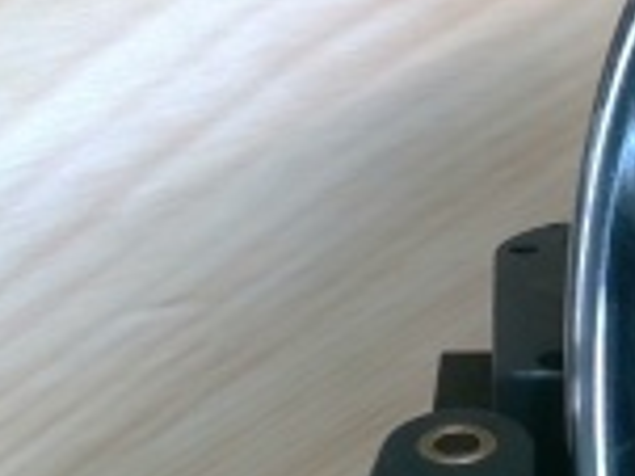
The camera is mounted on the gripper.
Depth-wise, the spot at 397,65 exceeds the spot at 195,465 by 3.0 cm.
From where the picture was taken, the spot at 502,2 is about 18.0 cm away.
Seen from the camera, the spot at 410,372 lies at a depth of 15.0 cm.
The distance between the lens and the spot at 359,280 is 15.5 cm.
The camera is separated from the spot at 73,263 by 15.0 cm.
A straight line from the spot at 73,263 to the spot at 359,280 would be 4.3 cm long.
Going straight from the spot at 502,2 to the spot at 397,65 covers 2.7 cm.
